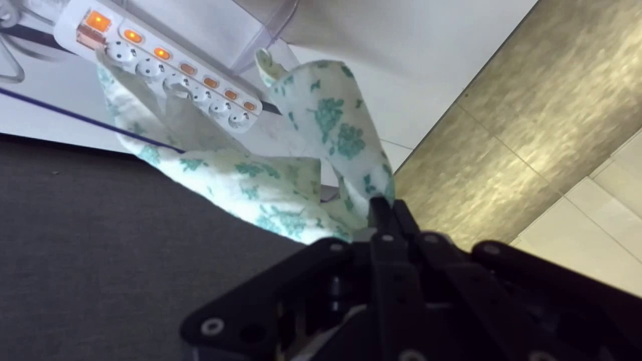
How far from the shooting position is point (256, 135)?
739mm

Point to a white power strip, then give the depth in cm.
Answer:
(175, 70), 54.6 cm

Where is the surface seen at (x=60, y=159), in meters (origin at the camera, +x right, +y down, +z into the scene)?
(-0.418, -0.036, 0.587)

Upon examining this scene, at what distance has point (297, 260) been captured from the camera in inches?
4.44

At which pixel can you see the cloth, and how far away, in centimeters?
(336,118), 18.2 centimeters

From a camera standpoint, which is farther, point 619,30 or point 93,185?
point 619,30

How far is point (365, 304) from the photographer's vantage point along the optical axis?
0.413 ft

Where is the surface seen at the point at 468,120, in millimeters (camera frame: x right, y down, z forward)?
(906, -386, 2287)

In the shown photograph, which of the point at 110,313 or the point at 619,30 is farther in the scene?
the point at 619,30

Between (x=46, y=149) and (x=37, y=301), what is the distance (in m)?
0.272

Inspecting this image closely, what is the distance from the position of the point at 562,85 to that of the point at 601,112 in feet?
2.693

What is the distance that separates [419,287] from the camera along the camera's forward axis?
9.4 cm

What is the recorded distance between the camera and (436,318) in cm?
8.9

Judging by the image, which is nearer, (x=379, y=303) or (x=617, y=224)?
(x=379, y=303)

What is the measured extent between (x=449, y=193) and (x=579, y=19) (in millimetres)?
1341

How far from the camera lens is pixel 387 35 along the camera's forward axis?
2.349 feet

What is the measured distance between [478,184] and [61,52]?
2.897 meters

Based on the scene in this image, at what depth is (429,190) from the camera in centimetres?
267.8

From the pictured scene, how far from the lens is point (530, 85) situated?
7.618 feet
